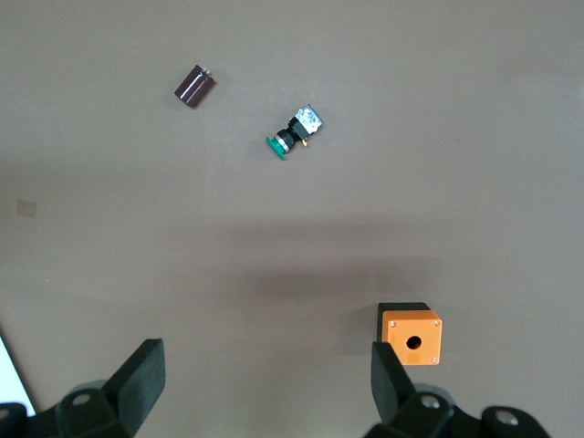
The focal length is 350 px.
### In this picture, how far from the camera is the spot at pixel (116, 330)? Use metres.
The z-distance from the camera to the spot at pixel (116, 330) is 0.57 m.

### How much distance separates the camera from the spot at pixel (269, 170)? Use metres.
The distance between the lens and the spot at pixel (269, 170) is 0.52 m.

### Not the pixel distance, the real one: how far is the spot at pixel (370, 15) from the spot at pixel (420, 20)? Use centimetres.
The real-world distance between the spot at pixel (370, 15) and the spot at pixel (420, 20) is approximately 7 cm.

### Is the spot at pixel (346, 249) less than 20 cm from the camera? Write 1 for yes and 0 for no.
0

